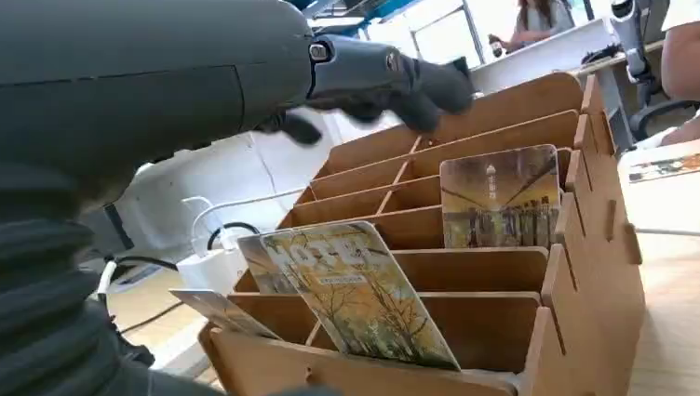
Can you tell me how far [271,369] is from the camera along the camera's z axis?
195 mm

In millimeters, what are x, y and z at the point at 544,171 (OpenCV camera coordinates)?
(72, -10, 147)

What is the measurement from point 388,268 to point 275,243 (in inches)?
1.68

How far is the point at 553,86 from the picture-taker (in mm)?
199

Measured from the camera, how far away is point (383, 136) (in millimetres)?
272

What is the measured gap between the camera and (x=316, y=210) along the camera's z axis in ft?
0.899

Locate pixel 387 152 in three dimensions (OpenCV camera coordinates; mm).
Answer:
(26, -30, 273)

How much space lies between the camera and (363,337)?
0.143 metres

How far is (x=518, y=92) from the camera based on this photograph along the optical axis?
0.685 ft

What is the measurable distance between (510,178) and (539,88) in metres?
0.074

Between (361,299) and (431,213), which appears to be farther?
(431,213)

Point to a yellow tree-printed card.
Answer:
[360, 293]

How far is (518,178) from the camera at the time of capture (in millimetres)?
154

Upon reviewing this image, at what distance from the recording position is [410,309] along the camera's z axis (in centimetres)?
11.9

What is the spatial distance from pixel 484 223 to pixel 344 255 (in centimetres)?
7.5

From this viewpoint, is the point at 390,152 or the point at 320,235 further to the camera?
the point at 390,152

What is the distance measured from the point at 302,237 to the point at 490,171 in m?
0.084

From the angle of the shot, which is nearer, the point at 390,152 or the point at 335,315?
the point at 335,315
